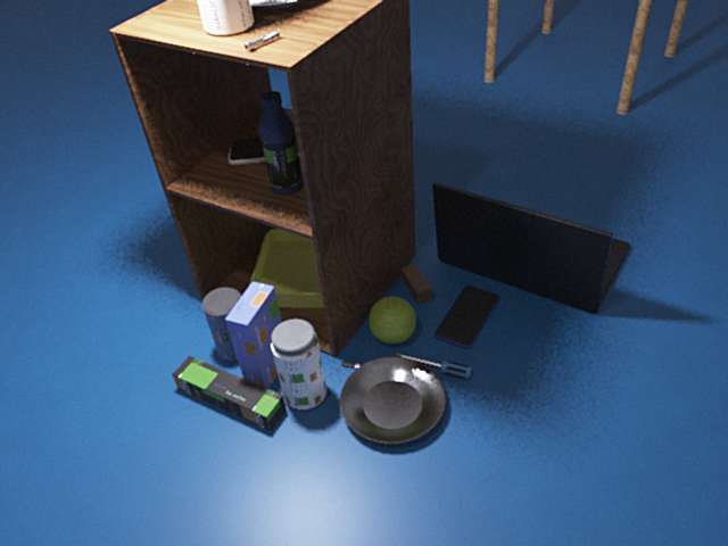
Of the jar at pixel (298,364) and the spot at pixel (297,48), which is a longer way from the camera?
jar at pixel (298,364)

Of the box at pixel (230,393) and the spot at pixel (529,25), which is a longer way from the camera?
spot at pixel (529,25)

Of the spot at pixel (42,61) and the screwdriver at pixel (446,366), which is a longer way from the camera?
spot at pixel (42,61)

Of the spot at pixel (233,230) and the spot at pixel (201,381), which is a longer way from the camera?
spot at pixel (233,230)

